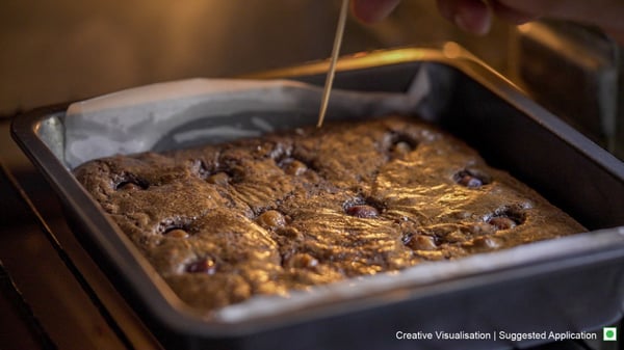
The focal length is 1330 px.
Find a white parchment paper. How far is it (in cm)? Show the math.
Location: (210, 113)
Endpoints: (67, 129), (429, 88)
Size in the image = √((429 − 67)² + (129 − 88)²) = 364 px
Physical size ≈ 18.8 cm
Depth = focal length × physical size / size in the image = 1330 × 18.8 / 364 = 68.7 cm
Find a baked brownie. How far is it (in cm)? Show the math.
Location: (316, 208)
Endpoints: (108, 212), (578, 224)
Size in the image = √((578 − 108)² + (224 − 212)²) = 470 px
Physical size ≈ 22.2 cm
Depth = focal length × physical size / size in the image = 1330 × 22.2 / 470 = 62.8 cm
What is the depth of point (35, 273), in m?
0.640
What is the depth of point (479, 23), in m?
0.643
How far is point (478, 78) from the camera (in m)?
0.701
